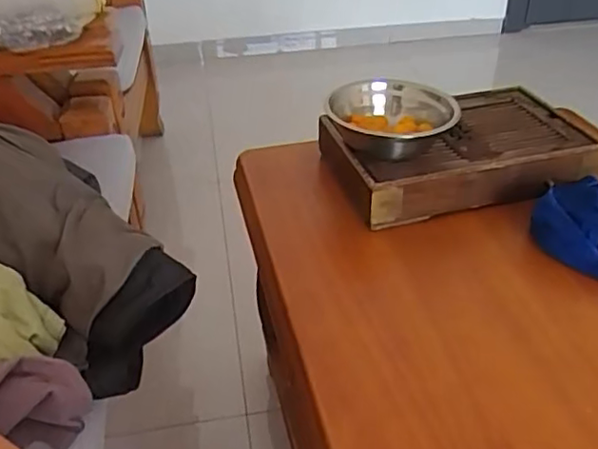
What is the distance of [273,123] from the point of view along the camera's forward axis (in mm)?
2254

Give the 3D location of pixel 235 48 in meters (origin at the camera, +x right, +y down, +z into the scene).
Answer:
(-0.259, -0.712, 2.437)

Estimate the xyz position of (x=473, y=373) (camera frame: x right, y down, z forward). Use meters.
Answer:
(0.159, 0.135, 0.545)

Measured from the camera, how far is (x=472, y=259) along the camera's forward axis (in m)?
0.680

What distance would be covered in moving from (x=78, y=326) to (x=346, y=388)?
280 mm

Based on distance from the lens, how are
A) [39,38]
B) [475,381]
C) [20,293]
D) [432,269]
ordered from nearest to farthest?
[475,381] → [20,293] → [432,269] → [39,38]

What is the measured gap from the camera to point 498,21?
2.117 m

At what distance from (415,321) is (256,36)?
206.4 cm

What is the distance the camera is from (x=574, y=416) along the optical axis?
51.0 cm

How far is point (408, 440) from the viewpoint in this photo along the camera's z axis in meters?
0.502

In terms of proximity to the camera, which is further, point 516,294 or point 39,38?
point 39,38

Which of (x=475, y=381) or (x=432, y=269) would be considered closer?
(x=475, y=381)

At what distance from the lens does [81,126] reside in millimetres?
1041

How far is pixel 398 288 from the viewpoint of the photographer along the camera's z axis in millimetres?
658

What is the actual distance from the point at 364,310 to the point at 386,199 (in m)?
0.153

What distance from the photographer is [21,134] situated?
2.508 feet

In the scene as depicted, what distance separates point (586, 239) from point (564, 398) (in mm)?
189

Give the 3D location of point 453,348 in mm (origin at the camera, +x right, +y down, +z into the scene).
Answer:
(148, 119, 575)

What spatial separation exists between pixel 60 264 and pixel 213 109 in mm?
1699

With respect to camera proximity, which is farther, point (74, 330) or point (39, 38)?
point (39, 38)

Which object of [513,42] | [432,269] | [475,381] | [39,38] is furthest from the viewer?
[513,42]

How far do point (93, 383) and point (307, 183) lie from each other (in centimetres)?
41.7

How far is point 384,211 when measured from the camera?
28.68 inches
